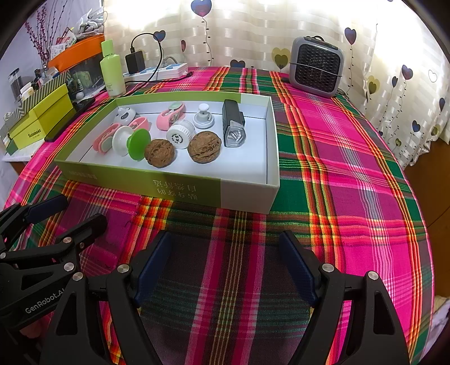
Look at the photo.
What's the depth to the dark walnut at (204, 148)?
15 cm

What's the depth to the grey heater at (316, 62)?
25 cm

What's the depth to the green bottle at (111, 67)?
25 cm

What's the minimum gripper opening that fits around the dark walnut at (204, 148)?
3 cm

